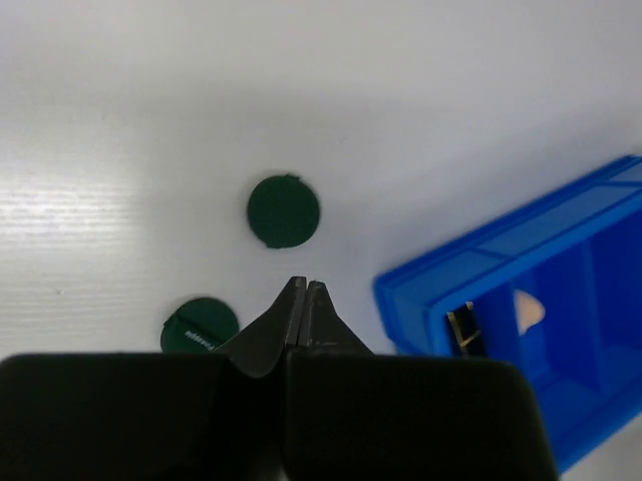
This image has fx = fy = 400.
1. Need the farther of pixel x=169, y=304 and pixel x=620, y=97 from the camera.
Pixel x=620, y=97 is the more distant one.
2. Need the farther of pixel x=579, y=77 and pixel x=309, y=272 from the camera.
Pixel x=579, y=77 is the more distant one.
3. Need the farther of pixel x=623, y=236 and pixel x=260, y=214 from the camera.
Pixel x=623, y=236 is the more distant one.
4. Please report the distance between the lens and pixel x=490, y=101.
Looks like 32.9 centimeters.
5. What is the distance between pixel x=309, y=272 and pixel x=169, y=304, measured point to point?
9.9 centimeters or so.
